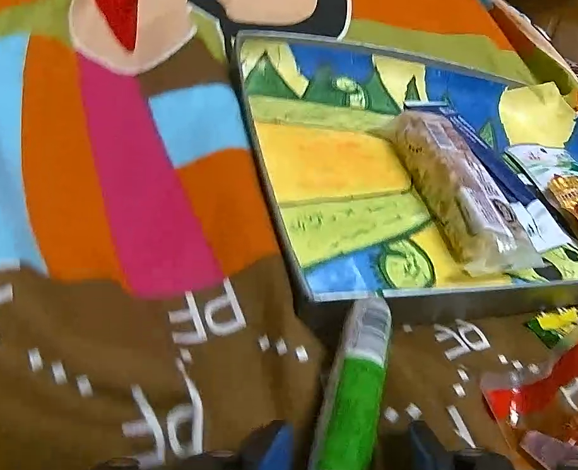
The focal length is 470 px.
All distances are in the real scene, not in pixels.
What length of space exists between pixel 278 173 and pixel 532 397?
190mm

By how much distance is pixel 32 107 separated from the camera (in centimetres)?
22.8

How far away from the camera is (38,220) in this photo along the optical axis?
0.185m

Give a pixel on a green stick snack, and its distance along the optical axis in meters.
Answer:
(352,415), 0.143 meters

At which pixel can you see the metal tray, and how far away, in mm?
(471, 304), 213 mm

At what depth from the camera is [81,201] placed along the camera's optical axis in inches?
8.09

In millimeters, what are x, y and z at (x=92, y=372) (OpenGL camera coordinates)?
(-63, -40, -133)

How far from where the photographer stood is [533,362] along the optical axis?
21.0cm

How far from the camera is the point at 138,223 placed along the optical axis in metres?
0.208

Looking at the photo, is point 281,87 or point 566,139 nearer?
point 281,87

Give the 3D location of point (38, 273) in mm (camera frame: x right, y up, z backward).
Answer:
(-94, -10, -157)

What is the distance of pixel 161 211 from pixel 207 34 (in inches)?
7.39

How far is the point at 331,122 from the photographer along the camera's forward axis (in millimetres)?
337

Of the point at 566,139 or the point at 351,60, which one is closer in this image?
the point at 351,60

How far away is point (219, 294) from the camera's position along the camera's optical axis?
18.9 cm

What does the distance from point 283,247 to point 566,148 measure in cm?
36.6

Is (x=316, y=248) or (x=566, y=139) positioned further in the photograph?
(x=566, y=139)

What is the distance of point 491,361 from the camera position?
206mm
